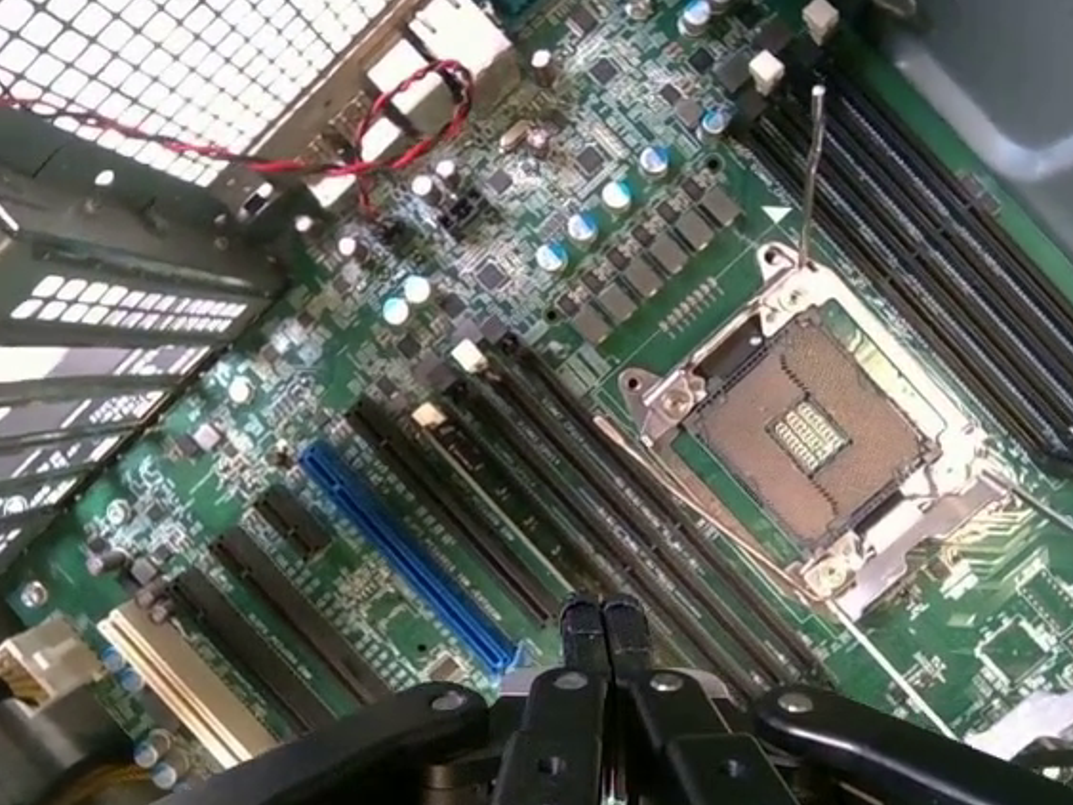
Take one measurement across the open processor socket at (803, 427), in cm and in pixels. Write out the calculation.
Actual size ≈ 8.4 cm
Edge pixels: (719, 333), (912, 548)
Size in the image = sqrt((912 - 719)^2 + (548 - 333)^2) = 289 px
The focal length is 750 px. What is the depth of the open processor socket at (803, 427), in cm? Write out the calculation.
Distance = focal length * actual size / size in the image = 750 * 8.4 / 289 = 21.8 cm
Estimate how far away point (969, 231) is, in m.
0.220
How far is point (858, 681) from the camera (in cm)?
23.0
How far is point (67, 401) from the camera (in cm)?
19.1
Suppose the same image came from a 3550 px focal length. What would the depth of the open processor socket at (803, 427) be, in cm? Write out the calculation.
Distance = focal length * actual size / size in the image = 3550 * 8.4 / 289 = 103.2 cm
